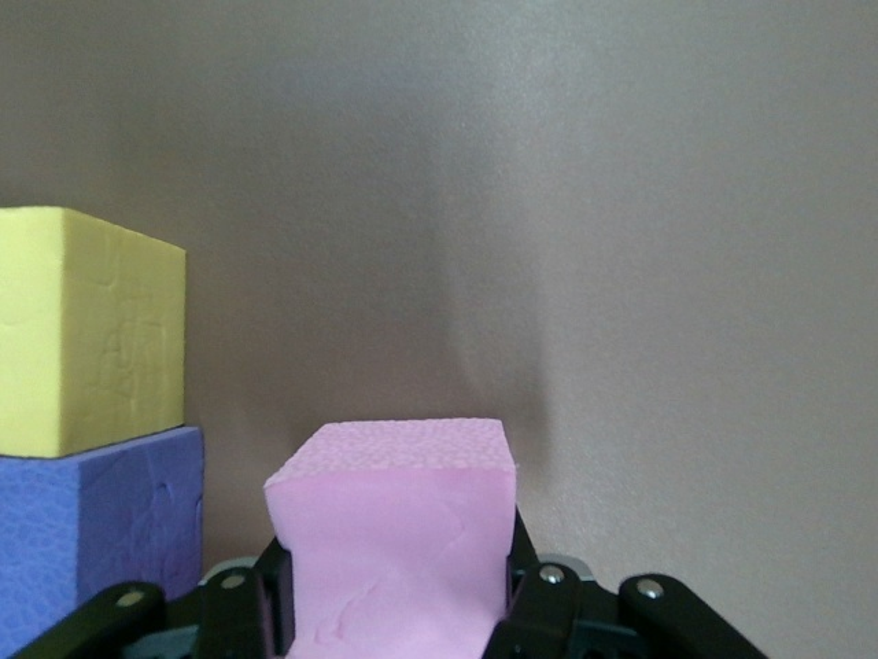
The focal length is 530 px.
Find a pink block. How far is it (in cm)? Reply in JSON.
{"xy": [391, 514], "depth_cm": 12.0}
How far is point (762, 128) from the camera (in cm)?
18.7
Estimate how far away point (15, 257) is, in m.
0.130
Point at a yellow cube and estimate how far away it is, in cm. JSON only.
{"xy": [92, 291], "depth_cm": 14.3}
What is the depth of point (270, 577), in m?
0.119
